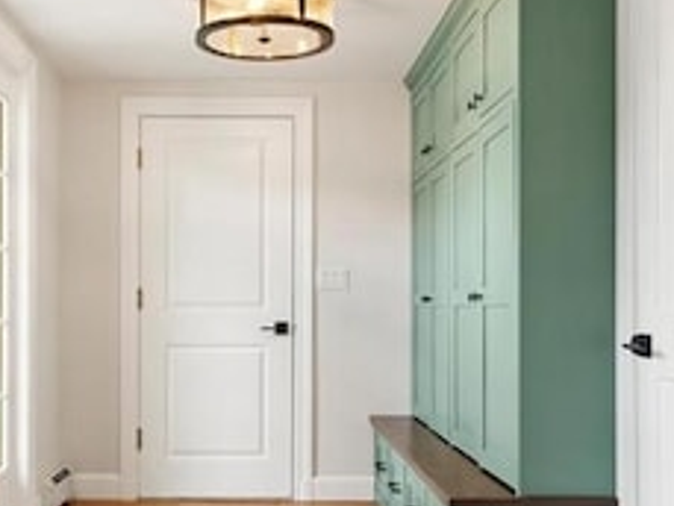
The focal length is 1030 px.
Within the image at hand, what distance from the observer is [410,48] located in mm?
4560

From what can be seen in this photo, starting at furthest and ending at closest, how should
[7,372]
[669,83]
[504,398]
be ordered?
[7,372], [504,398], [669,83]

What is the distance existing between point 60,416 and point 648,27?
3491 mm

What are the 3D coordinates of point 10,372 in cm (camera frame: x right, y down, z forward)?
(-141, 51, 436)

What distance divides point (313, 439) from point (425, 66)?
1929mm

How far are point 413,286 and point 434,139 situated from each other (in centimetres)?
91

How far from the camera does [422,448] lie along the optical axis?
13.4 feet

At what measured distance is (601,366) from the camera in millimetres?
3027

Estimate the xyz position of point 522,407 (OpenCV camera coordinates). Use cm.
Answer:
(53, 44, 300)

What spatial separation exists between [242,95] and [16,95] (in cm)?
121

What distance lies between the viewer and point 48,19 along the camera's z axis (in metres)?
3.99

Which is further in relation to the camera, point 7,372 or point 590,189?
point 7,372

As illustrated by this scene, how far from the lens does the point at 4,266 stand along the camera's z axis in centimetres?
433

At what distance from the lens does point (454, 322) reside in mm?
4034

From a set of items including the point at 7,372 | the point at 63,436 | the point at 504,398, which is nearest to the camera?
the point at 504,398

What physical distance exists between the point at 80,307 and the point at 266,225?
3.39 ft

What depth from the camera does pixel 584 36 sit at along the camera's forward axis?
303 cm

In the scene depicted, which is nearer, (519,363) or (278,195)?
(519,363)

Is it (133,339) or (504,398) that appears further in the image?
(133,339)

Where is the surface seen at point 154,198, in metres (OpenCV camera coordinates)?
(-0.94, -0.28, 5.19)

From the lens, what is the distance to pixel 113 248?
5173mm

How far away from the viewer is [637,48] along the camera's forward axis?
292 cm

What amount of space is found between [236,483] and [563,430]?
2.54 metres
